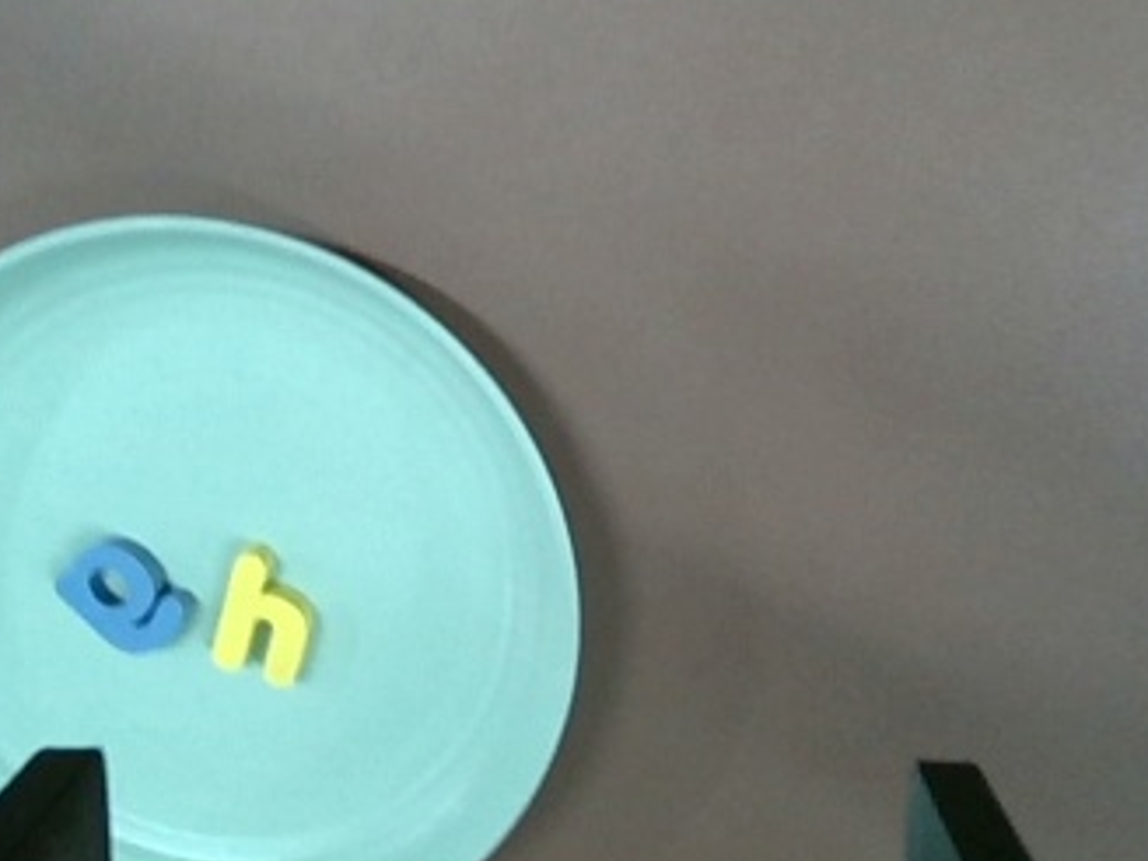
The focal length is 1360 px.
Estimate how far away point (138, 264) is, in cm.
34.3
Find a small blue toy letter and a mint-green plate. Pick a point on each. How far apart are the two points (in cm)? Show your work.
Small blue toy letter: pixel (113, 586), depth: about 36.8 cm
Mint-green plate: pixel (190, 386), depth: about 35.6 cm
Offset across the image: about 6.0 cm
Depth offset = 36.8 - 35.6 = 1.2 cm
Straight-line distance = sqrt(offset across the image^2 + depth offset^2) = sqrt(6.0^2 + 1.2^2) = 6.1 cm
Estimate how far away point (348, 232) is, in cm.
35.2
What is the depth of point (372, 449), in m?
0.355
